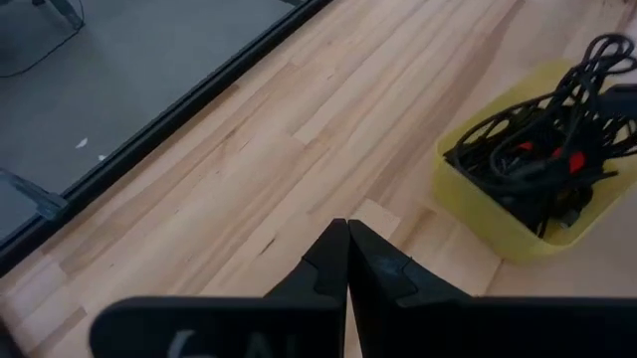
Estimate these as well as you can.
(1) I wonder if point (153, 97) is further away from the camera than point (202, 235). True or false?
Solution: true
(2) Estimate the distance from the camera to point (325, 243). Answer in millimeters. Reply in plain English.
Solution: The distance from the camera to point (325, 243) is 86 mm.
(3) What's the length of the vector from point (510, 78) to point (505, 84)? Answer in millimeters. Reply in plain English.
Solution: Point (510, 78) and point (505, 84) are 13 mm apart.
